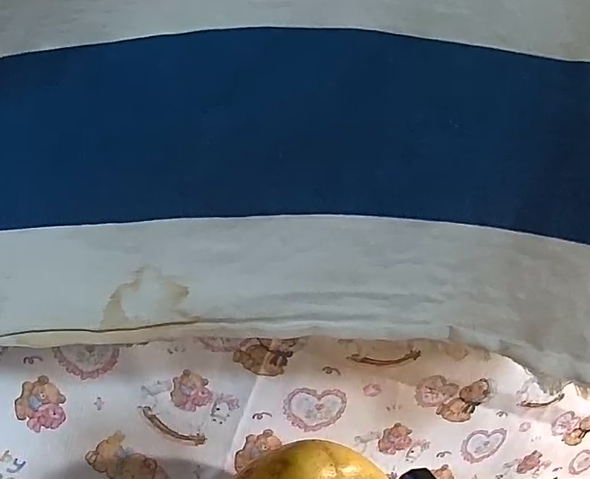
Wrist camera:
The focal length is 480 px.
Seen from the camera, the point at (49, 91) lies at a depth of 0.139 metres.
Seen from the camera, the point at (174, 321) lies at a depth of 0.158 metres.
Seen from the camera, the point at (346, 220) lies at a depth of 0.163 metres.
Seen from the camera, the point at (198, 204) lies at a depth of 0.155 metres.
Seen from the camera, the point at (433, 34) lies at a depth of 0.150 metres.
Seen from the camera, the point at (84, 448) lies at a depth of 0.227 metres.
